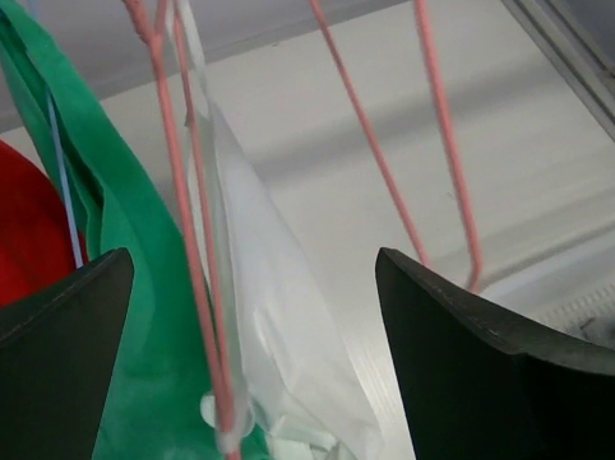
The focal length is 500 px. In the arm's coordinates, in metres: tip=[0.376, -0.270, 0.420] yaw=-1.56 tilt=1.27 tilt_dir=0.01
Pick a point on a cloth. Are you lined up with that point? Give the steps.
Cloth: pixel (9, 214)
Where the gripper would land if lowered straight down: (262, 361)
Offset right in the image ~ -0.183 m
Offset up in the image ~ 0.087 m
Image right, in the arm's axes = (cos(yaw), sin(yaw)) = (cos(-1.56), sin(-1.56)) = (0.011, -1.000)
Image up, in the arm's axes = (-sin(yaw), cos(yaw)) = (1.000, 0.011)
Move = offset right * image right + offset up * image up = -0.183 * (0.011, -1.000) + 0.087 * (1.000, 0.011) = (0.085, 0.184) m
New position = tip + move = (0.376, -0.270) + (0.085, 0.184) = (0.461, -0.086) m
Distance to move = sqrt(0.085**2 + 0.184**2) = 0.203 m
Lined up (within 0.02 m)? 0.203 >= 0.02, so no
